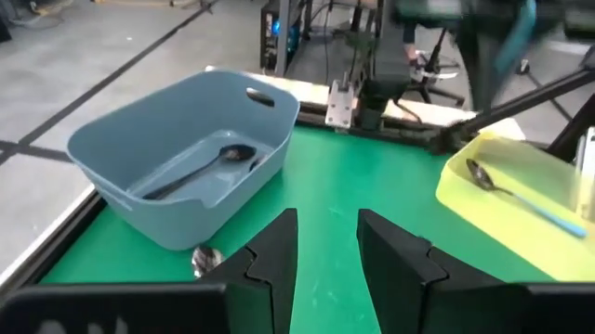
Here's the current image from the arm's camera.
point [167, 124] → the grey bin seen at [122, 172] length	9 cm
the grey bin seen at [122, 172] distance from viewpoint	41 cm
range point [285, 145] to point [233, 123]	14 cm
